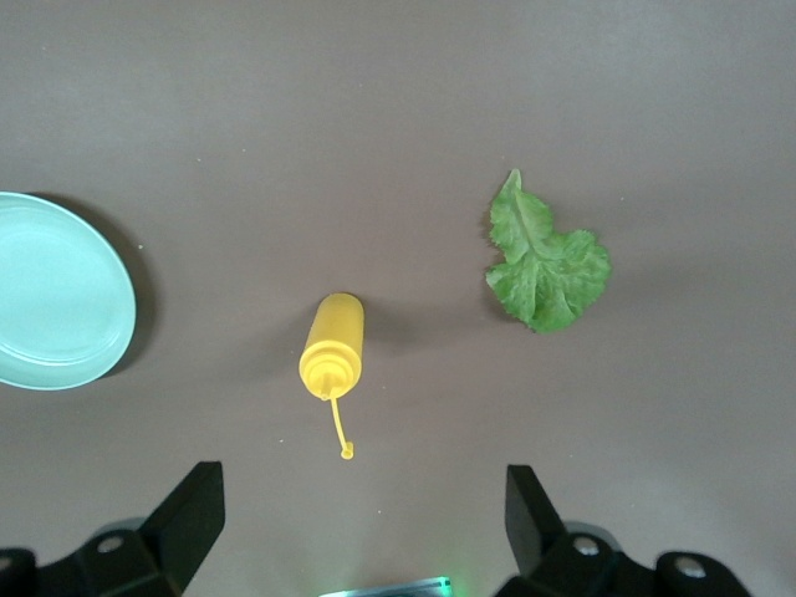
**Would a straight-line move of 40 cm from the gripper's fingertips be too short to reach the yellow squeeze bottle? Write 1 for yes and 0 for no.**
0

**Looking at the picture, is the lettuce leaf down or up from the yellow squeeze bottle? Just say which.**
up

**What lateral direction in this image must the lettuce leaf travel to become aligned with the gripper?**
left

**If the camera-carrying gripper advances 60 cm, do the fingertips travel past the point even with the lettuce leaf? Write 1 for yes and 0 for no.**
1

